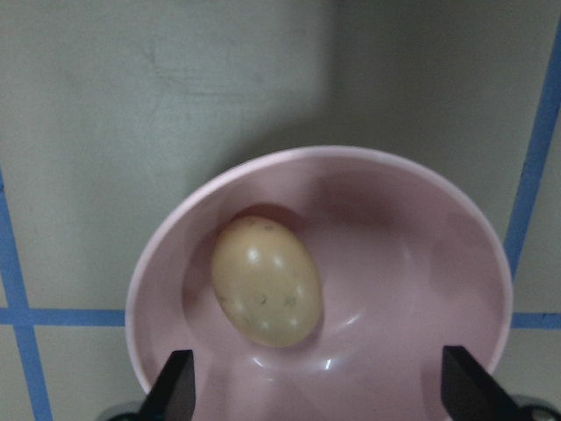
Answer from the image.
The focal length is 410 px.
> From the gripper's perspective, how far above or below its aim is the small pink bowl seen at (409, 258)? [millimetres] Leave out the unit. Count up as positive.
36
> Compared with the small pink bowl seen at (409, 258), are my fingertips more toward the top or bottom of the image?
bottom
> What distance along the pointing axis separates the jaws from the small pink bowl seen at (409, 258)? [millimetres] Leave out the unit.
19
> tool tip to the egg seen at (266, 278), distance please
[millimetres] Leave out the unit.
38
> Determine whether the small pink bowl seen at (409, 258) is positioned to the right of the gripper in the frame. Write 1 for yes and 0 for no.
1
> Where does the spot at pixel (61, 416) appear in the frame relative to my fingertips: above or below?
below
